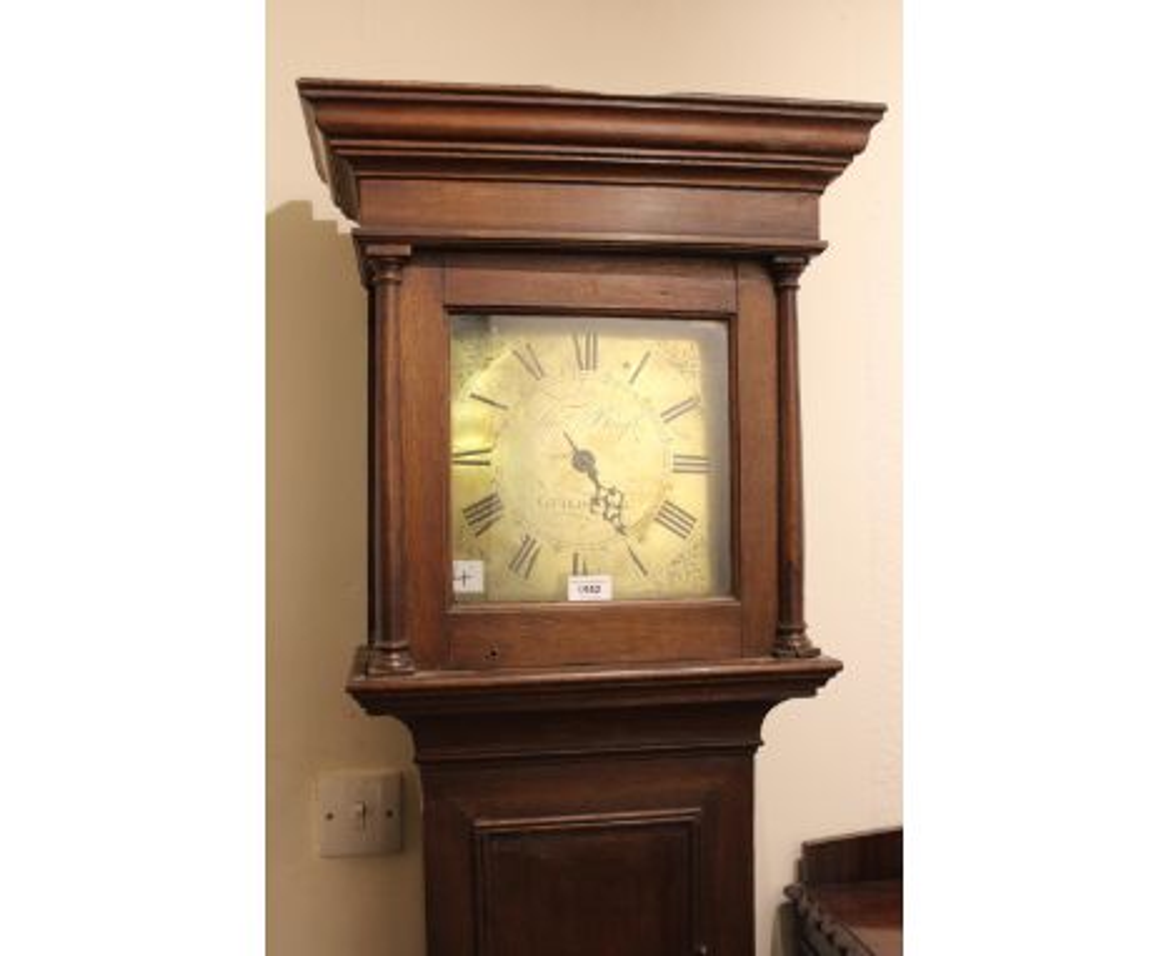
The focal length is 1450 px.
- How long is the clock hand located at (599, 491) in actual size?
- 11 centimeters.
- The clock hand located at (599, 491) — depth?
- 133 centimeters.
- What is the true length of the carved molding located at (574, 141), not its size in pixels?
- 48 centimeters.
